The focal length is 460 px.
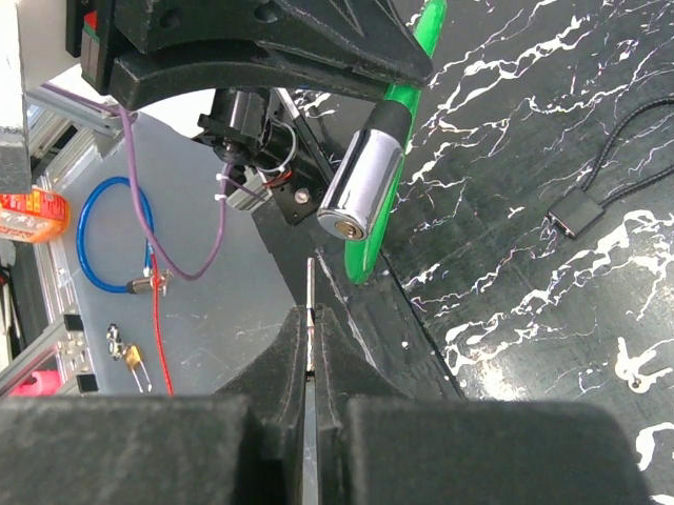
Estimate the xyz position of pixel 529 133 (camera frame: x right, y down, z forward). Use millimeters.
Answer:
(183, -114, 444)

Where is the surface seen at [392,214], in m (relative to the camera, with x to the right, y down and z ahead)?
(0.059, -0.041, 0.499)

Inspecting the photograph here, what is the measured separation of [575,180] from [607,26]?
14.5 centimetres

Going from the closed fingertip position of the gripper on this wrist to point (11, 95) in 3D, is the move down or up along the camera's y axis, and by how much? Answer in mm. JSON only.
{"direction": "up", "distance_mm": 57}

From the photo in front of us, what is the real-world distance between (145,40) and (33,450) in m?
0.128

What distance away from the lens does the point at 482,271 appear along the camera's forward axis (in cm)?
44.3

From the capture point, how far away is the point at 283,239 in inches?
22.17

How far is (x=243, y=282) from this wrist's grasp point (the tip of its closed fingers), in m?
0.448

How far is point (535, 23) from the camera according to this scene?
457 mm

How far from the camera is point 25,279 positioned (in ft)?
7.533

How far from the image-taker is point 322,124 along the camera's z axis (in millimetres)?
564

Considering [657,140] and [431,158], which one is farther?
[431,158]

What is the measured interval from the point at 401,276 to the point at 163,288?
364mm

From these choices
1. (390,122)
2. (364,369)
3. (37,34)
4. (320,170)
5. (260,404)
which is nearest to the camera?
(260,404)

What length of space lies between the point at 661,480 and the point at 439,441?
43.4 cm

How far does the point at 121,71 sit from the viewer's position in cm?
14.5

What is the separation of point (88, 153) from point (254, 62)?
769 millimetres

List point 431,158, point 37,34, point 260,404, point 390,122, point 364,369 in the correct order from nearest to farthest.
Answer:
point 260,404 < point 364,369 < point 37,34 < point 390,122 < point 431,158

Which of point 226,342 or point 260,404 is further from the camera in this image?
point 226,342

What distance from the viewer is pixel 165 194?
68.5 centimetres

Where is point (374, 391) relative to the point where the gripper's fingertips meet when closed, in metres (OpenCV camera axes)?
(0.021, 0.005, -0.068)

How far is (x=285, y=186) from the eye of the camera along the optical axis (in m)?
0.573

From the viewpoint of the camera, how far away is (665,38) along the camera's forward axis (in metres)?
0.402

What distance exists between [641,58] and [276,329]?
17.77 inches

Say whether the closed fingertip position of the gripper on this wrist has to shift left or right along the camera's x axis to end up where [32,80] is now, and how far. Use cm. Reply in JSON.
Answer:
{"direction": "left", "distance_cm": 8.8}

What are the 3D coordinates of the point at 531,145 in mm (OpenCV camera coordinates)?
(184, -101, 440)

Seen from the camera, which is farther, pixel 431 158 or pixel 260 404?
pixel 431 158
